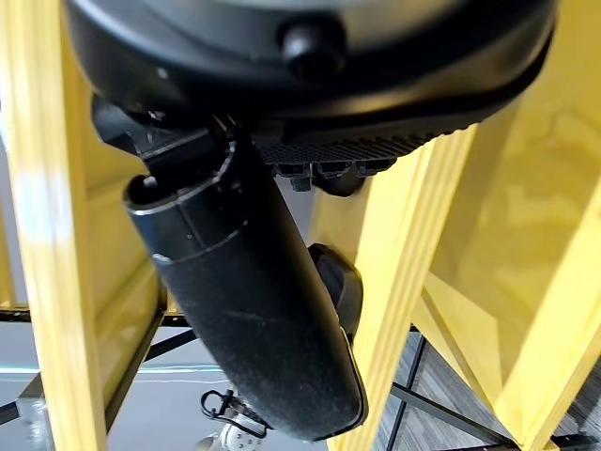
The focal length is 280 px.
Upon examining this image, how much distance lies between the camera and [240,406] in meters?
0.377

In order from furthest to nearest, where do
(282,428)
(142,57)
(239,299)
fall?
(282,428) > (239,299) > (142,57)

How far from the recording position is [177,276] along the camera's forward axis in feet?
0.213

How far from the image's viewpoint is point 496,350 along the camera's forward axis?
2.017 ft

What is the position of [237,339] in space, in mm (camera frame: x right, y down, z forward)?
(-17, 27, 72)

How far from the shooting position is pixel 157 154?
5.8 centimetres

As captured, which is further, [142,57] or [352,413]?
[352,413]

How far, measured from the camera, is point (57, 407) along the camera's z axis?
36.0cm

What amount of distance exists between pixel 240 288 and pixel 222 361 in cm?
2.6

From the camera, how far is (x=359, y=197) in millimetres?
454

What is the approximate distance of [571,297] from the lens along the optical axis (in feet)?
1.598

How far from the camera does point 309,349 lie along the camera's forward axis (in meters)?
0.078

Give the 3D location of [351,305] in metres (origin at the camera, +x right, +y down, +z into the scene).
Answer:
(0.075, 0.110, 0.429)

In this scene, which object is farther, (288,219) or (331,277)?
(331,277)

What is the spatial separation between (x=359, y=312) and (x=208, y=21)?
1.398ft

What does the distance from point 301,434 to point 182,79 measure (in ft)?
0.355

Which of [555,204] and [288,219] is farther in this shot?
[555,204]

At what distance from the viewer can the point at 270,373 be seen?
0.079 meters

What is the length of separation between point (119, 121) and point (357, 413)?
111mm

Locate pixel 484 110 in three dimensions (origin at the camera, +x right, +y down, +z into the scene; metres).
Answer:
(0.040, -0.027, 0.062)

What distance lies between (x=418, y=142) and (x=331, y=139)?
24mm

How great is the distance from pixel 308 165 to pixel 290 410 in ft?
0.259

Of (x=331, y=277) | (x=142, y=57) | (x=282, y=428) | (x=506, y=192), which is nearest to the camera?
(x=142, y=57)
